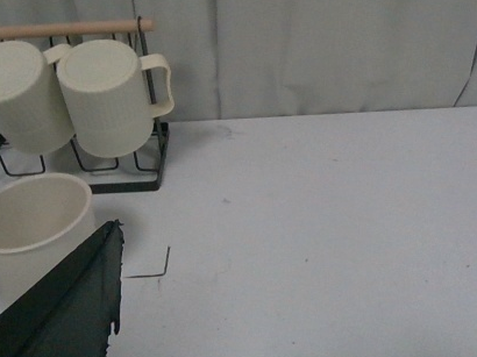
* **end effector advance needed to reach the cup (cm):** 23.7
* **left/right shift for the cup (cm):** left 21.2
